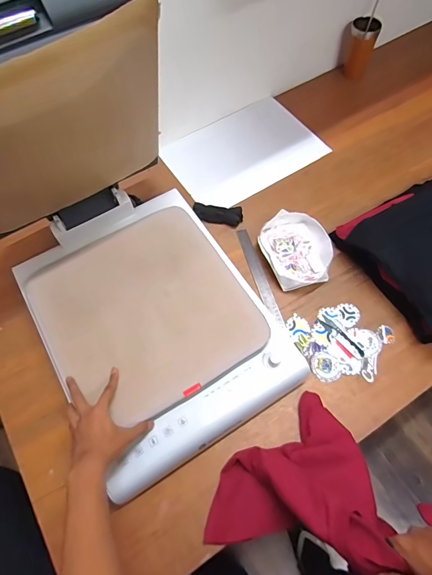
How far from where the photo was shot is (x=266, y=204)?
1.033 m

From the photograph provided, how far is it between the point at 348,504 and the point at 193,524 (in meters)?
0.276

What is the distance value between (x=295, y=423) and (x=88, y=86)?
2.302 ft

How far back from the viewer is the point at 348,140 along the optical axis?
3.490 ft

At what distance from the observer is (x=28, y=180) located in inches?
25.50

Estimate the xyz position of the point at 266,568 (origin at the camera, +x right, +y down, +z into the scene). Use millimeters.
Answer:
(180, 997, 1288)

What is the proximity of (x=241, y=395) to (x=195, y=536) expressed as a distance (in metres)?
0.256

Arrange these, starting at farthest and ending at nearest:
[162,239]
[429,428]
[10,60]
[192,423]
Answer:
[429,428], [162,239], [192,423], [10,60]

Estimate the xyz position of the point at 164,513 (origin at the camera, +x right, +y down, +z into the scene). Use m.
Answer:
(-0.091, 0.403, 0.646)

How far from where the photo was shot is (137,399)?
0.669 m

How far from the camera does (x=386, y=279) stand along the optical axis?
31.27 inches

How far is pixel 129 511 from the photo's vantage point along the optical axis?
0.626 m

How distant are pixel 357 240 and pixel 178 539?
2.250 ft

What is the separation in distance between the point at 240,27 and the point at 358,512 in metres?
1.188

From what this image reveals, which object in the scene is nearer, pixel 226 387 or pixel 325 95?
pixel 226 387

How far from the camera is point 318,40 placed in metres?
1.106

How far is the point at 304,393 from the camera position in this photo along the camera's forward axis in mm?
740

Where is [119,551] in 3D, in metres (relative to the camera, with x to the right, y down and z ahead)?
(-0.158, 0.434, 0.596)

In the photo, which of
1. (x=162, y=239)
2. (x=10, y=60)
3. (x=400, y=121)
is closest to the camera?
(x=10, y=60)

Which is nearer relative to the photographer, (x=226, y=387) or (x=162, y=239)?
(x=226, y=387)

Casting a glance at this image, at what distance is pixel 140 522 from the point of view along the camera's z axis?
24.69 inches

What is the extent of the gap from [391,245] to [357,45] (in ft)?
2.290
